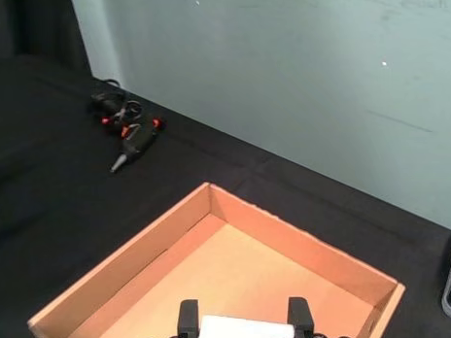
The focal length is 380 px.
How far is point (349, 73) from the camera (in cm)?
65.8
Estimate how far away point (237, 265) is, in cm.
35.8
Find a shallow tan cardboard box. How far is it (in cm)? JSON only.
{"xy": [216, 251], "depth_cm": 37.1}
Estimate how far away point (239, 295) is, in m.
0.333
